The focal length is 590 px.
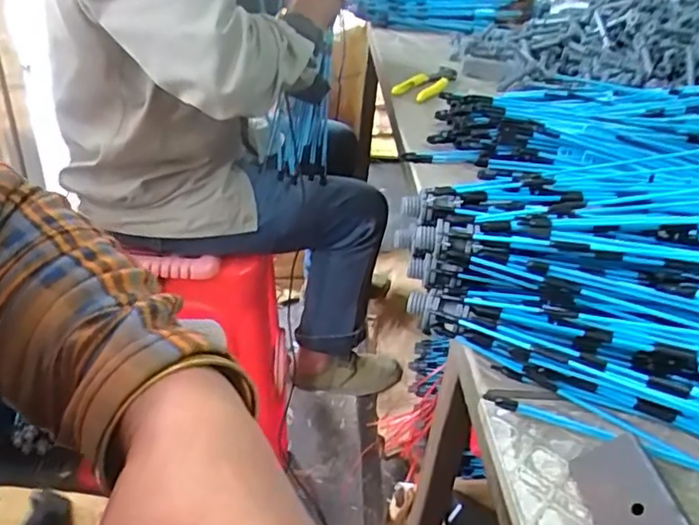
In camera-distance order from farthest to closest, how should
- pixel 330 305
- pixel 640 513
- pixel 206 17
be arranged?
pixel 330 305 → pixel 206 17 → pixel 640 513

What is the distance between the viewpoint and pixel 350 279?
1086 millimetres

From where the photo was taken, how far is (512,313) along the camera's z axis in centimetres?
34.2

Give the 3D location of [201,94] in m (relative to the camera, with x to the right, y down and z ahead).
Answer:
(-0.169, -0.192, 0.674)

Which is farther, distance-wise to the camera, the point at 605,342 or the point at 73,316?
the point at 605,342

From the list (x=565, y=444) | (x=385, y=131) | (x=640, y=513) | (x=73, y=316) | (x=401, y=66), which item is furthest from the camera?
(x=385, y=131)

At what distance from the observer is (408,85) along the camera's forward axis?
2.722 feet

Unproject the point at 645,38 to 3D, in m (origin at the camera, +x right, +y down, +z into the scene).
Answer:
(0.450, -0.341, 0.899)

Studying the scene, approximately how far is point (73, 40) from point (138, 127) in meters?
0.154

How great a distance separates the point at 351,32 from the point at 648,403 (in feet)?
4.345

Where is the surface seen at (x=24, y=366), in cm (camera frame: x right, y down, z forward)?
(-13.7, 4.4, 24.8)

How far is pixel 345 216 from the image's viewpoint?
1.021 meters

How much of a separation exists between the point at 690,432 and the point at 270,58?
22.89 inches

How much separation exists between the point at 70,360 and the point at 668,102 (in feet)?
2.079

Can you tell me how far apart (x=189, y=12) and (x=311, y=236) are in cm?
45.5

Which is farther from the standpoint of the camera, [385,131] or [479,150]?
[385,131]

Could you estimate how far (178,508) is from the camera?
0.509 ft

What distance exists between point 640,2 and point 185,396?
1.048 metres

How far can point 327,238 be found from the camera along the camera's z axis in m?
1.031

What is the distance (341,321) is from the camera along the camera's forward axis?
3.754 feet

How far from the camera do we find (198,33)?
25.96 inches

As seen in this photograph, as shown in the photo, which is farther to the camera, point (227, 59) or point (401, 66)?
point (401, 66)

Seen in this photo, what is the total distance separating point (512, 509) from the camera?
28.6 cm
